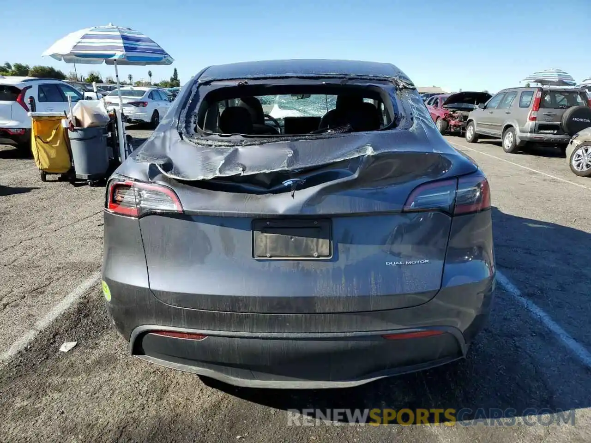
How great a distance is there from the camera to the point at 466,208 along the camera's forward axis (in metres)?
1.99

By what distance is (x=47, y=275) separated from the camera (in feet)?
13.2

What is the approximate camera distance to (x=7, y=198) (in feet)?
22.5

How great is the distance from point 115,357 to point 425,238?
6.88 feet

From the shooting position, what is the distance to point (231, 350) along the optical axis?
1.94 m

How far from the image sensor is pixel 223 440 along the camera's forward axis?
2154 mm

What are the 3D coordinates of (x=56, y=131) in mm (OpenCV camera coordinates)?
(-4214, -1584, 7723)

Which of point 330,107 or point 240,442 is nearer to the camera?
point 240,442

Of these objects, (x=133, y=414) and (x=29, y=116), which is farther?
(x=29, y=116)

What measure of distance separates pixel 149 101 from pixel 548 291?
15942 millimetres

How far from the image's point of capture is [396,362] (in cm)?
197

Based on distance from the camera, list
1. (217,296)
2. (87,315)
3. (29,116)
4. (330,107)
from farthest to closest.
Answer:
1. (29,116)
2. (330,107)
3. (87,315)
4. (217,296)

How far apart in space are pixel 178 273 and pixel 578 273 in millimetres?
3864

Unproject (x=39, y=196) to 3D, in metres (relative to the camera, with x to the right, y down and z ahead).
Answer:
(-4.10, -0.40, 7.01)

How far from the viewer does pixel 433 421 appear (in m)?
2.29

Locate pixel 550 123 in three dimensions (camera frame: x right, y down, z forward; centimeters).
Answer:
(685, -264, 1177)

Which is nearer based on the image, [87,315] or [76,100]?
[87,315]

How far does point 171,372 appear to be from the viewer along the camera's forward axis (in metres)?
2.70

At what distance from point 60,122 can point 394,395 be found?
7574 millimetres

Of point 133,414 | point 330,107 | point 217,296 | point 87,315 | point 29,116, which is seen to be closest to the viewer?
point 217,296

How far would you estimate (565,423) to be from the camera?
2.27 m

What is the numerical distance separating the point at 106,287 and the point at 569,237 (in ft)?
16.9

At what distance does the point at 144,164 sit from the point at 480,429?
2138 mm
